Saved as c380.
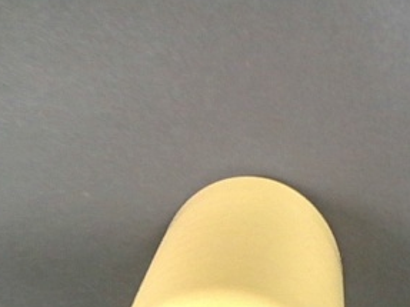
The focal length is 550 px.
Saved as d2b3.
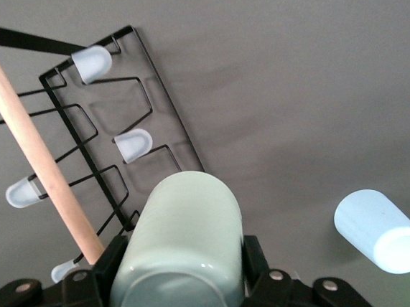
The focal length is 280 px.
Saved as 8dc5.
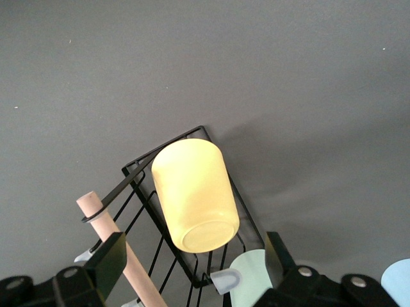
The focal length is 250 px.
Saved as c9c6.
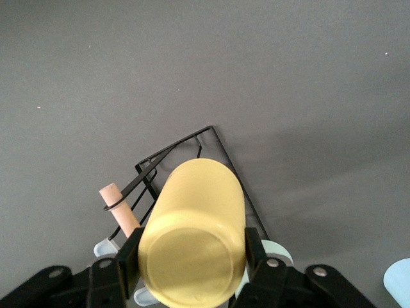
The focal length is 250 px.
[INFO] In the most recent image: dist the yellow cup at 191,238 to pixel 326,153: 276 millimetres
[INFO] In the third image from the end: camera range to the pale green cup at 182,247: 117 millimetres
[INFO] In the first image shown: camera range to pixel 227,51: 199 millimetres
